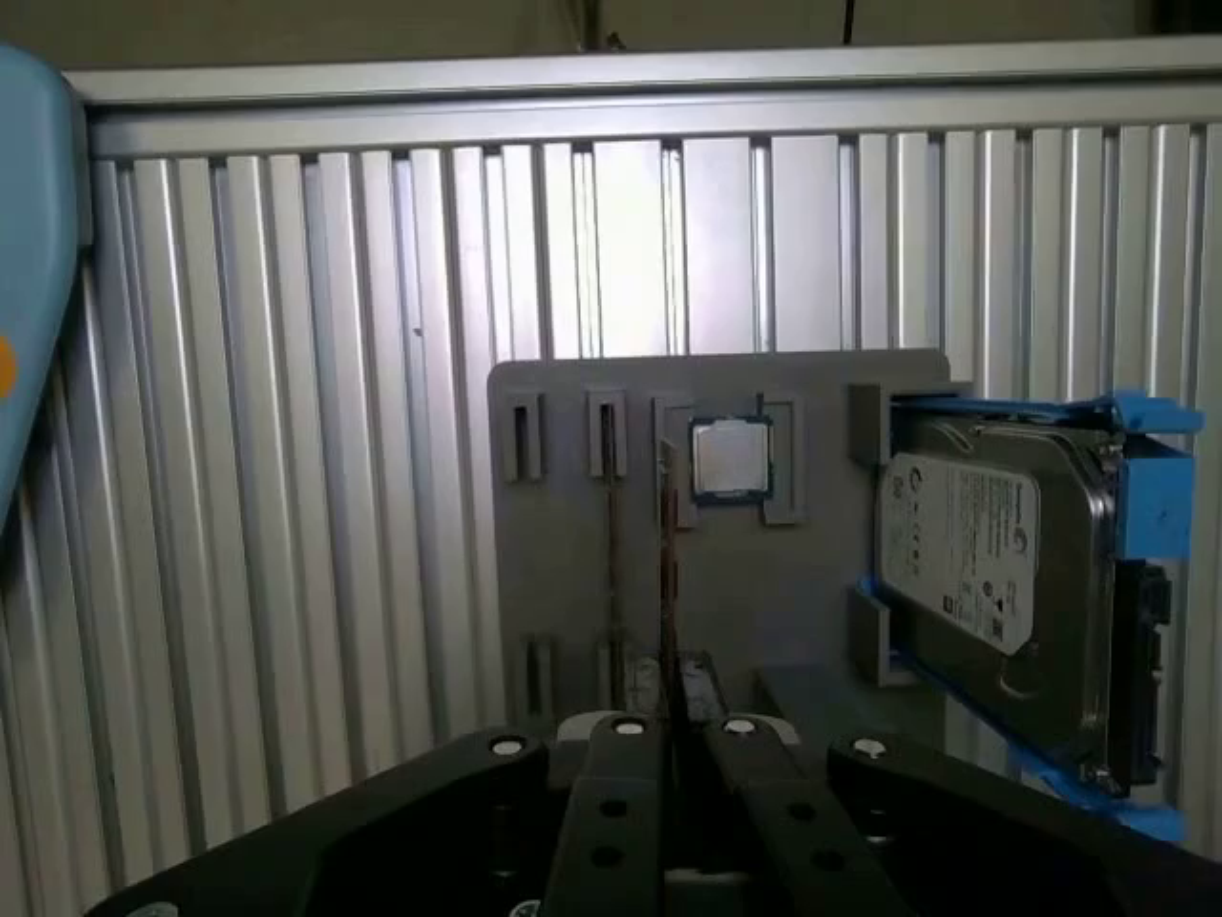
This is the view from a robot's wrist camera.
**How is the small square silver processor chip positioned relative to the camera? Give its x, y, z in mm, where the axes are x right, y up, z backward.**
(50, 4, -325)

